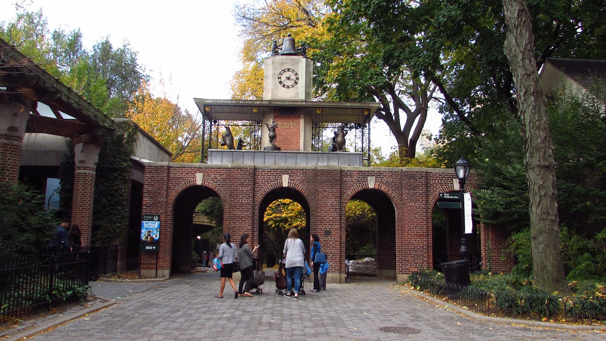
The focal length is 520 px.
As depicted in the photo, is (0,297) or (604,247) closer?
(0,297)

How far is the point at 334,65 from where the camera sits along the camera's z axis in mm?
25665

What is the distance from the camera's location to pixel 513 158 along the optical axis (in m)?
17.7

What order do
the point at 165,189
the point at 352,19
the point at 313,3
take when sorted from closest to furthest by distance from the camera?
the point at 165,189 < the point at 352,19 < the point at 313,3

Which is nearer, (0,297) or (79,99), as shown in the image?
(0,297)

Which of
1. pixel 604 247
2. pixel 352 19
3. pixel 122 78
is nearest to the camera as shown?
pixel 604 247

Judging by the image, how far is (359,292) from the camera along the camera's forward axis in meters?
15.7

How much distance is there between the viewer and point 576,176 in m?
16.6

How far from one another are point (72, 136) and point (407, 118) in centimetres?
1945

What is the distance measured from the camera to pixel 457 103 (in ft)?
93.0

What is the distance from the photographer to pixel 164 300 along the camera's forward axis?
1234 cm

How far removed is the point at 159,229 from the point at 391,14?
1281 cm

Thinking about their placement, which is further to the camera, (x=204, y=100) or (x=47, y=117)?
(x=204, y=100)

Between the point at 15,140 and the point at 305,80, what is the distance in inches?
478

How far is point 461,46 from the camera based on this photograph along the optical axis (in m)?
23.8

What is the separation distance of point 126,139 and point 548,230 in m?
15.2

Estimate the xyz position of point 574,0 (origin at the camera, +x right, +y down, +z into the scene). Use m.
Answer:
(10.96, -6.85, 21.19)

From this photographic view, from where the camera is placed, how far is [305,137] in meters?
22.1

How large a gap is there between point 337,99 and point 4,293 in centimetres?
2005

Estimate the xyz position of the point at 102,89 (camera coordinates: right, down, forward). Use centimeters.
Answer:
(-1325, -532, 3410)

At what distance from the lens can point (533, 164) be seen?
1188cm

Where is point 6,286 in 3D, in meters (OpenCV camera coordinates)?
(-4.82, 1.87, 8.39)

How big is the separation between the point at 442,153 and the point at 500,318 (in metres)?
18.7
